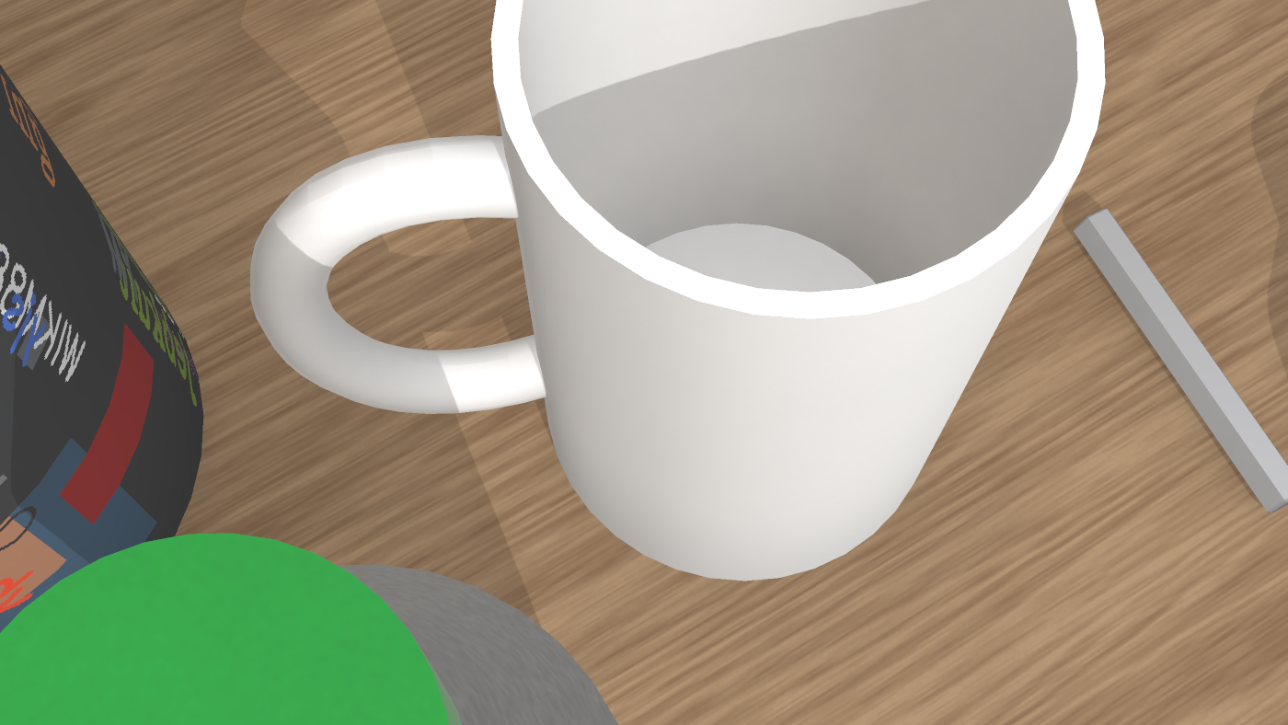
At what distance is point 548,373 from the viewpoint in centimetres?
22.7

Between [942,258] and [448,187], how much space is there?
92 mm

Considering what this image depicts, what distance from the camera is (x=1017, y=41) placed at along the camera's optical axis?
0.192 metres

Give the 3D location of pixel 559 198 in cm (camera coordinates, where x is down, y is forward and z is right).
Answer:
(-1.7, 16.5, -0.9)

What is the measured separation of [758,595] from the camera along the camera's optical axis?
25.9 cm

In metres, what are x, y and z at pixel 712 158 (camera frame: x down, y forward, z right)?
(-0.034, 0.258, 0.011)

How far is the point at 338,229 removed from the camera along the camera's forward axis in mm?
185

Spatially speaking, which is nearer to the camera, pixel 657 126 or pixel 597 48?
pixel 597 48

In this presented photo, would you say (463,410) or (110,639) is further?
(463,410)

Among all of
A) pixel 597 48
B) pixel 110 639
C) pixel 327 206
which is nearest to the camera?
pixel 110 639

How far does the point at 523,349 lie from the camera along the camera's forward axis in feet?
0.795

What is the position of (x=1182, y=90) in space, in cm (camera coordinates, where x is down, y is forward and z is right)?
(-5.2, 29.6, 10.2)

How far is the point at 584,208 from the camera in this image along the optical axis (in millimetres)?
164

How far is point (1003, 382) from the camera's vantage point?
0.897 ft

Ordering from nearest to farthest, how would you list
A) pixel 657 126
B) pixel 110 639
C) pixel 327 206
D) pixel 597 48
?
1. pixel 110 639
2. pixel 327 206
3. pixel 597 48
4. pixel 657 126

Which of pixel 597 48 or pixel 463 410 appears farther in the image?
pixel 463 410

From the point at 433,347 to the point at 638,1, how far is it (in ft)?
0.292

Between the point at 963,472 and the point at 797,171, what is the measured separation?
59 mm

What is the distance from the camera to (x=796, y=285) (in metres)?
0.276

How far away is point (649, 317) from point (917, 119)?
0.076 m

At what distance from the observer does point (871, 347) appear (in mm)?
169

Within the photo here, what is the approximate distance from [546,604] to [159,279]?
0.092m

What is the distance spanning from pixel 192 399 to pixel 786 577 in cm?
10.3
